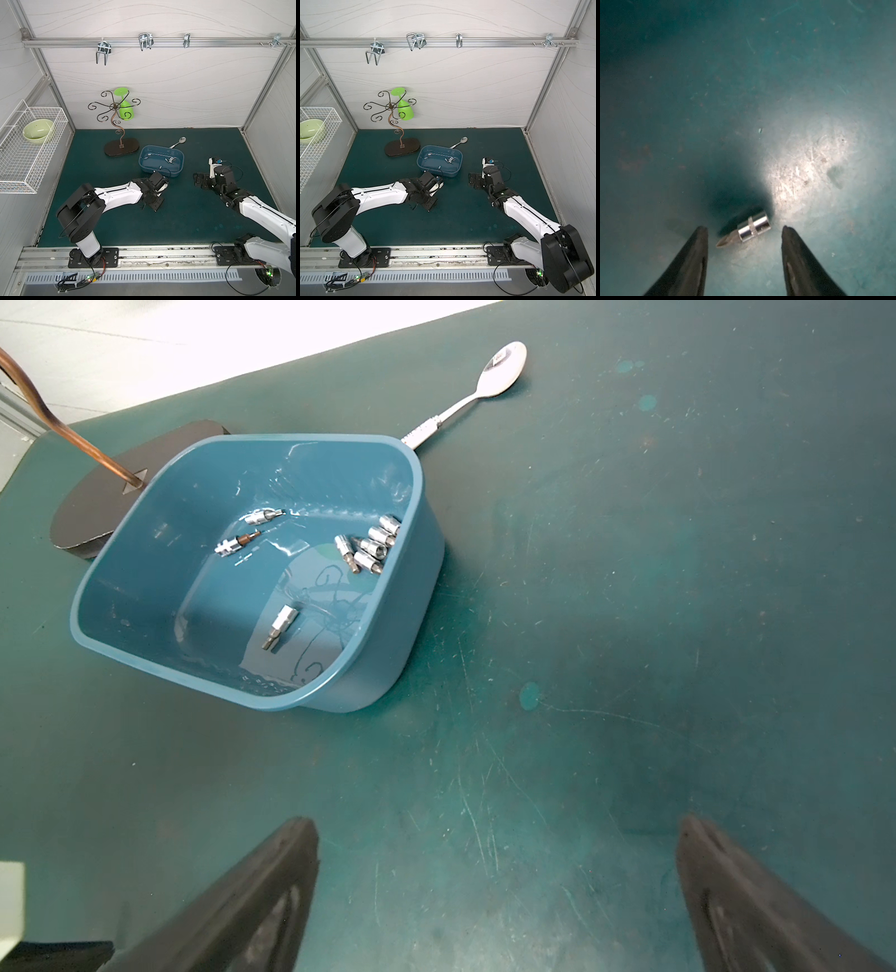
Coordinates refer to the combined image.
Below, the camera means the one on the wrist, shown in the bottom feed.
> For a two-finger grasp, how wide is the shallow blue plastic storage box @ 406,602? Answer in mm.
171 millimetres.
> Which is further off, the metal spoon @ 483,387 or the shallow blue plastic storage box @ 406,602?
The metal spoon.
